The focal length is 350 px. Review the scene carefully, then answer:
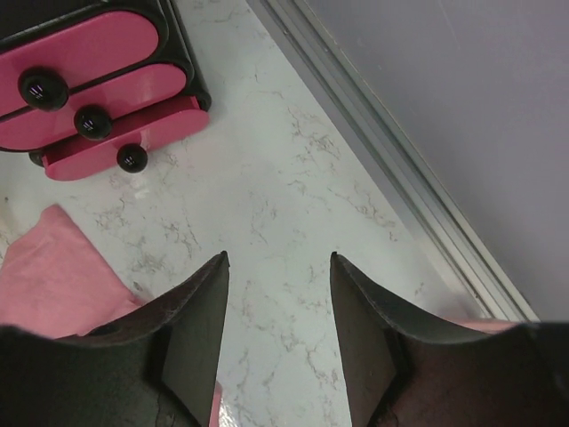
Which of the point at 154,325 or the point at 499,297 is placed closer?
the point at 154,325

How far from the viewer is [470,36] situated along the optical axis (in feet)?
0.796

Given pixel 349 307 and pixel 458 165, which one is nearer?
pixel 349 307

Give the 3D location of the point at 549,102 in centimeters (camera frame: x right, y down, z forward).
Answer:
(16.9, -7.1, 21.8)

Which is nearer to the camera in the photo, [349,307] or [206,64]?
[349,307]

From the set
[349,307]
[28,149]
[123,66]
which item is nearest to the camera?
[349,307]

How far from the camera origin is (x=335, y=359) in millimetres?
349

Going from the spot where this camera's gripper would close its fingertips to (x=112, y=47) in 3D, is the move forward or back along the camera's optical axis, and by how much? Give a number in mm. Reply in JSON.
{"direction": "forward", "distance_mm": 100}

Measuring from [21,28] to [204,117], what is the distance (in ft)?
0.551

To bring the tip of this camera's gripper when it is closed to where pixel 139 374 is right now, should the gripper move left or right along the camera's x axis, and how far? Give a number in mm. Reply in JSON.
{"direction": "left", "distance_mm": 22}

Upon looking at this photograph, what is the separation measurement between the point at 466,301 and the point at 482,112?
19.8 cm

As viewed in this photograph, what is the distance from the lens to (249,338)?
1.177 ft

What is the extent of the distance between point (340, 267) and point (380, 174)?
285mm

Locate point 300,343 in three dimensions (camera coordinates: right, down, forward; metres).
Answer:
(0.018, 0.132, 0.354)

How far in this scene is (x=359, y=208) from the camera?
1.213ft

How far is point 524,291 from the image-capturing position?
38.2cm

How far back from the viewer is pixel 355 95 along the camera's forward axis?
411 millimetres

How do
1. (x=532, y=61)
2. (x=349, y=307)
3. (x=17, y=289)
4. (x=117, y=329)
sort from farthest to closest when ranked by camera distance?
(x=17, y=289) > (x=532, y=61) > (x=349, y=307) > (x=117, y=329)

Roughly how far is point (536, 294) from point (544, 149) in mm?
196

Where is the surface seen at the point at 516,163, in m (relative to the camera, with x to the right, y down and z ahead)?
(0.187, -0.041, 0.276)

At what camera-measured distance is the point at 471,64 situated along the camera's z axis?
0.257m

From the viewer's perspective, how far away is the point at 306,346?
0.353 metres

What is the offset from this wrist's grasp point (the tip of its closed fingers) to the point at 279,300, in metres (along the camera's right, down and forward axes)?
(-0.001, 0.069, 0.213)

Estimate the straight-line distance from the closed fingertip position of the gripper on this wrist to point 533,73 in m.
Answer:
0.204

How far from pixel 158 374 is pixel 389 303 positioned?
5.9cm

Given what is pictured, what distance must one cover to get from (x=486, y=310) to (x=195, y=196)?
1.113 ft

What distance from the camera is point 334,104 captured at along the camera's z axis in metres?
0.413
